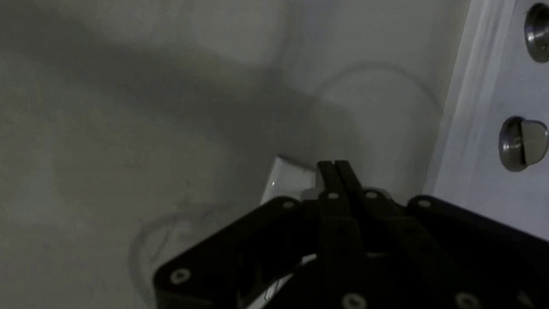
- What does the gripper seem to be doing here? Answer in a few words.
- Reaching for a white object
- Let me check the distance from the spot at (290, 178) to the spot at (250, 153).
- 1.3 inches
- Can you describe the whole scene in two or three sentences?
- A black gripper with visible screws reaches in from the bottom of a dim photo, in front of a white object that it partly hides. Behind them is a dull greyish surface with soft shadows. Along the right side is a pale strip with two round metallic fittings on it.
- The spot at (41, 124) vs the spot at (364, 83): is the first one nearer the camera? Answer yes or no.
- yes
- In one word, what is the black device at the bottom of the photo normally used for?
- Gripping
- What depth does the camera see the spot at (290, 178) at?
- 8.7 inches
